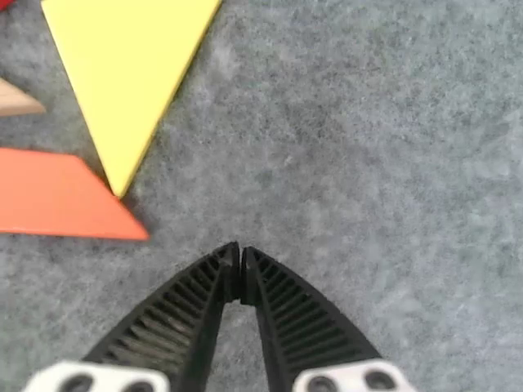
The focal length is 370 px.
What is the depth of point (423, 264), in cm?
16.5
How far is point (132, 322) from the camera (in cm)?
8.8
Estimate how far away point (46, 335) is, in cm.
12.4
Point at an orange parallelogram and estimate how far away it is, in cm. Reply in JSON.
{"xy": [52, 197], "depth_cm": 11.6}
